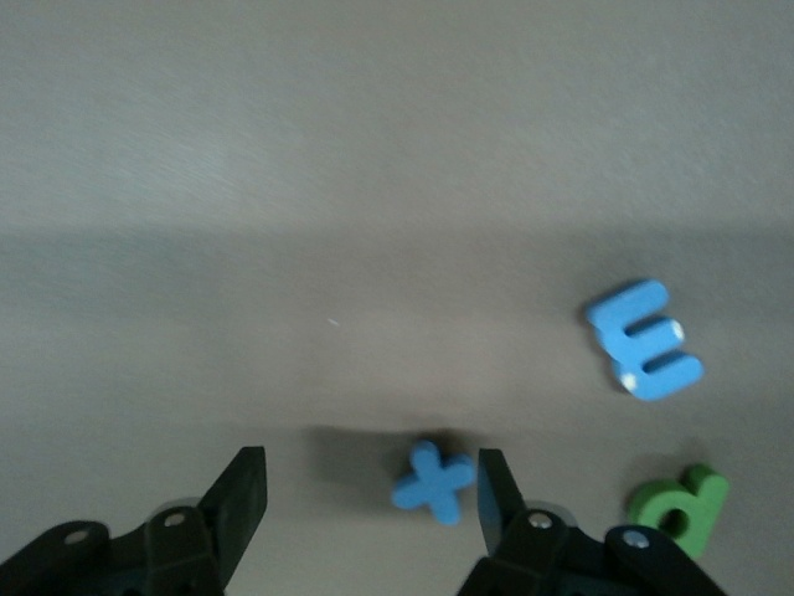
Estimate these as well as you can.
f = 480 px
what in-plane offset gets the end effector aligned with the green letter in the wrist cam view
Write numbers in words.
one hundred four millimetres right and five millimetres down
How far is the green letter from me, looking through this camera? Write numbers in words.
one hundred fifty-nine millimetres
